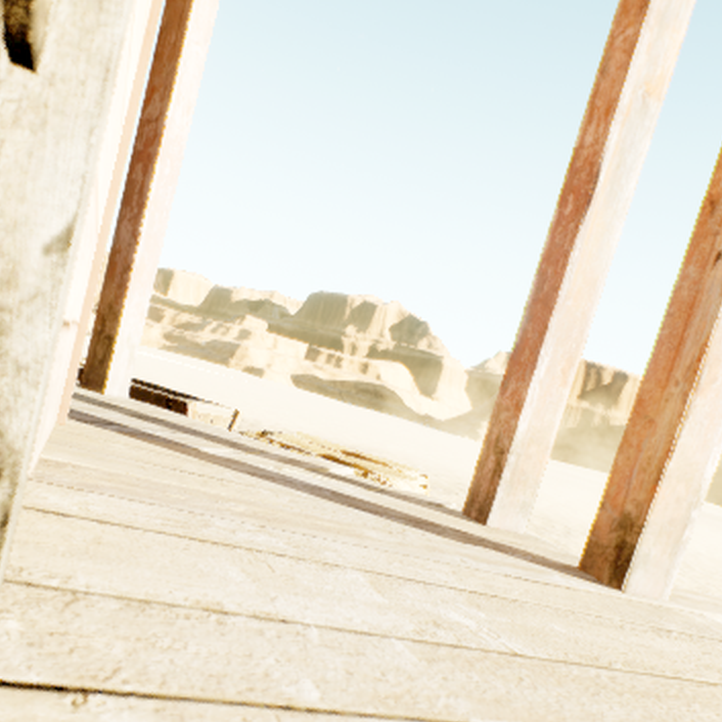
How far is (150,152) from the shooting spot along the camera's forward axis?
3.36m

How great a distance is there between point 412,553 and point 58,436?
99 cm

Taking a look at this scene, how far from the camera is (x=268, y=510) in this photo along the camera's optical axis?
1.51 m

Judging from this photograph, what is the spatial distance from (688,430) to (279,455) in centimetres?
156

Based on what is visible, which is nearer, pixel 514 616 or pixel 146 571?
pixel 146 571

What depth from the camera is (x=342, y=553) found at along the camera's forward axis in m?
1.29

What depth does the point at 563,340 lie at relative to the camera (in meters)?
2.45

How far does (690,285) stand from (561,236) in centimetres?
67

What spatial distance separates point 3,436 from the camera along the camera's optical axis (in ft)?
1.83

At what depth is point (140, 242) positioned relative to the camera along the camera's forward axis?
3.32m

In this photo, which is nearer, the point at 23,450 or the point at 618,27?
the point at 23,450

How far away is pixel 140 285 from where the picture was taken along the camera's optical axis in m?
3.37

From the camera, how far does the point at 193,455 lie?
2.05 m

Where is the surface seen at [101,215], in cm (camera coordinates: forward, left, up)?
(179, 70, 37)

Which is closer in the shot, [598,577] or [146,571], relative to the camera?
[146,571]

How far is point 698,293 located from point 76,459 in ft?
5.43

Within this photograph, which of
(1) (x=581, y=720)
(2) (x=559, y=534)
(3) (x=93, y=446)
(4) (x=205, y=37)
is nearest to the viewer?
(1) (x=581, y=720)

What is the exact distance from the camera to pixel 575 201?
8.25 ft

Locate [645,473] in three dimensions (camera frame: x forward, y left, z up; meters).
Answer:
(1.82, -0.76, -0.32)

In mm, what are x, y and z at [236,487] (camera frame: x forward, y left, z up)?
(1685, 334, -343)

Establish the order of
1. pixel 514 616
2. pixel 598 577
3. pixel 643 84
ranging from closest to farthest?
1. pixel 514 616
2. pixel 598 577
3. pixel 643 84

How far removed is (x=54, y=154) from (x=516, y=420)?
204 centimetres

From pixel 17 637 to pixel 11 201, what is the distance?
0.39 m
